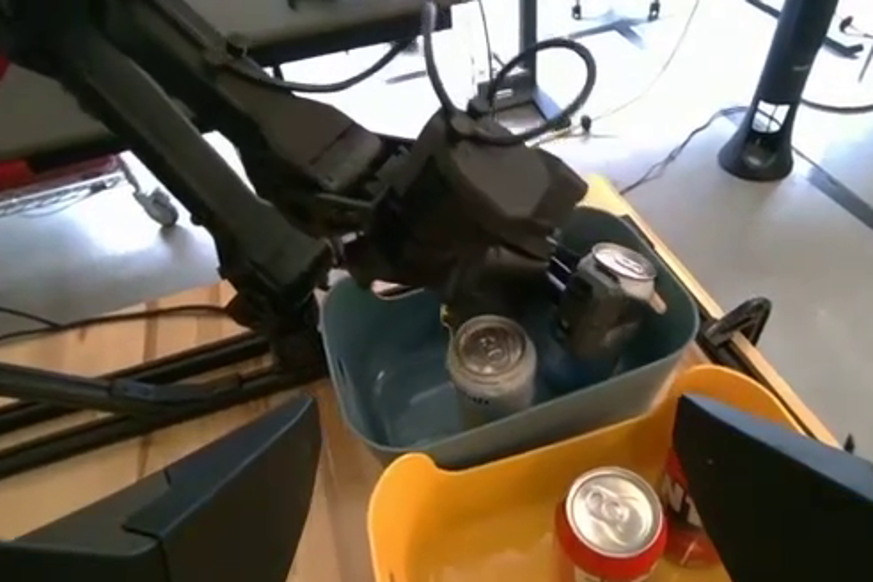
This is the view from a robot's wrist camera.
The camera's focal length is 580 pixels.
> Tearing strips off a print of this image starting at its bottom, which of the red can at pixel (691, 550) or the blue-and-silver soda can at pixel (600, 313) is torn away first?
The red can.
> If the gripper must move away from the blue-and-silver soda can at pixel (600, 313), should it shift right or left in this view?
Left.
